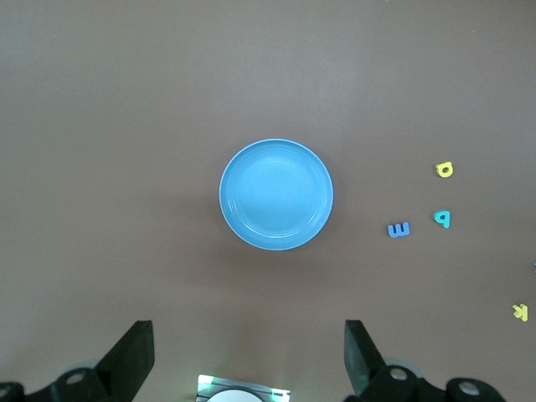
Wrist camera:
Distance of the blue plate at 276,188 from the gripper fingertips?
428 mm
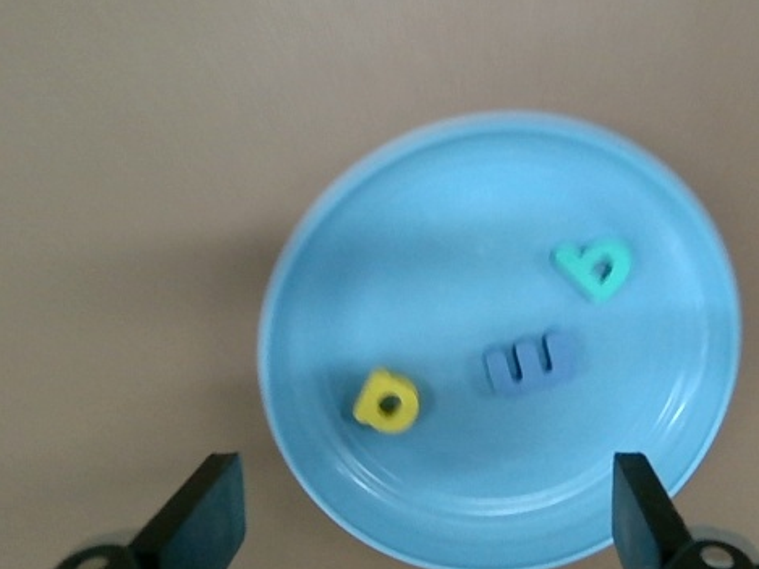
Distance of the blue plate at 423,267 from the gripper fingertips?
113 mm
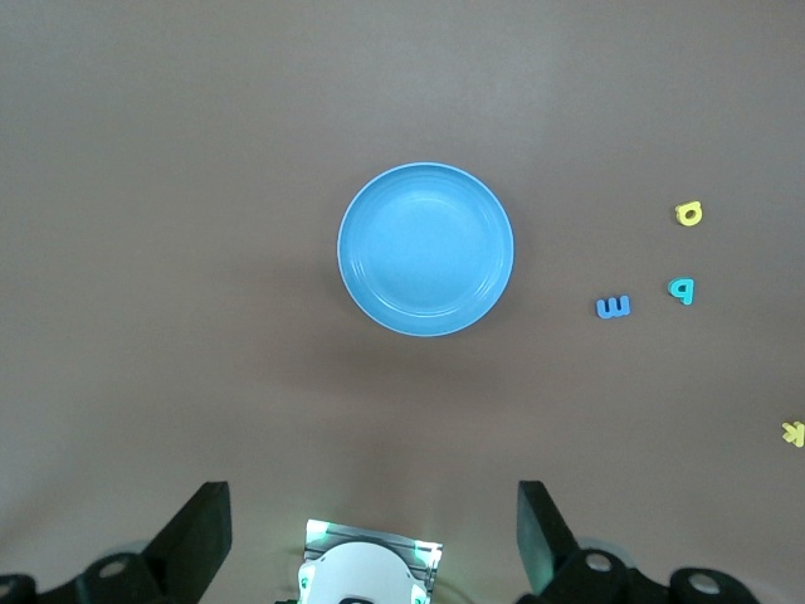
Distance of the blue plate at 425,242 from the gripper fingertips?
425 mm
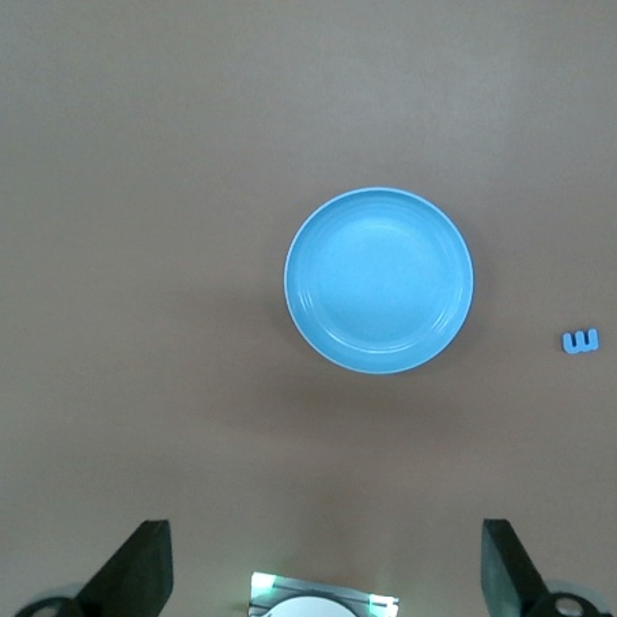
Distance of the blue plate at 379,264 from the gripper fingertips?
426 mm
